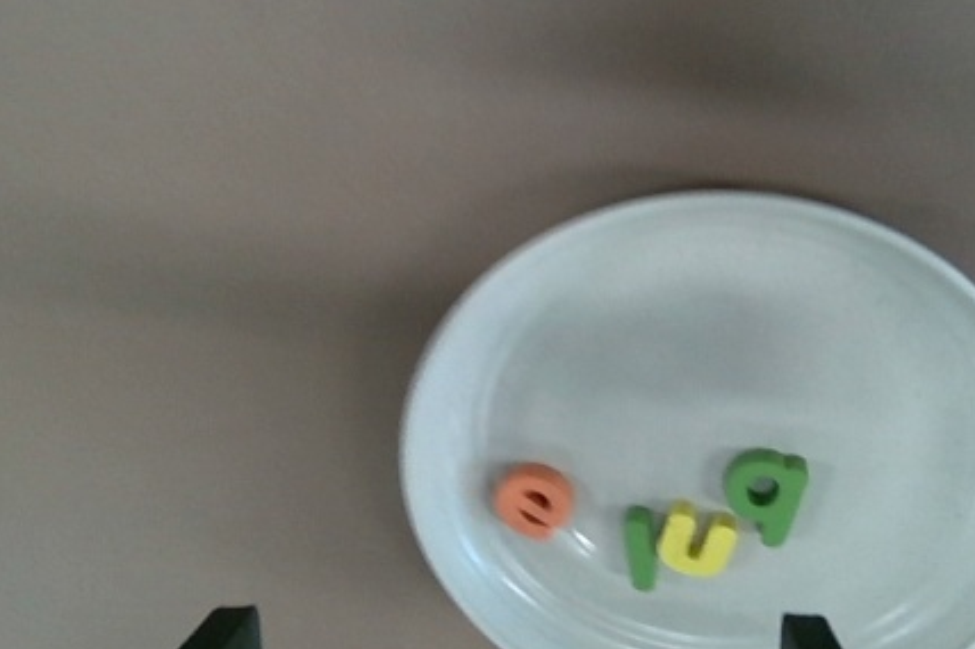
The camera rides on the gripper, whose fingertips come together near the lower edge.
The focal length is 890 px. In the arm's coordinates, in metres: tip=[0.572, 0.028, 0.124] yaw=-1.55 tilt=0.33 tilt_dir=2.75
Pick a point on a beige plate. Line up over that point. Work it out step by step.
Beige plate: at (764, 354)
Spot straight below the gripper: (602, 341)
Gap right in the image: about 0.050 m
Gap up in the image: about -0.002 m
Image right, in the arm's axes = (cos(yaw), sin(yaw)) = (cos(-1.55), sin(-1.55)) = (0.021, -1.000)
Image up, in the arm's axes = (-sin(yaw), cos(yaw)) = (1.000, 0.021)
Move = gap right * image right + gap up * image up = 0.050 * (0.021, -1.000) + (-0.002) * (1.000, 0.021) = (-0.001, -0.050) m
Target = tip + move = (0.572, 0.028) + (-0.001, -0.050) = (0.571, -0.022) m
Distance to move = sqrt((-0.001)^2 + (-0.050)^2) = 0.050 m
Lined up before the move (within 0.02 m)? 0.050 >= 0.02, so no
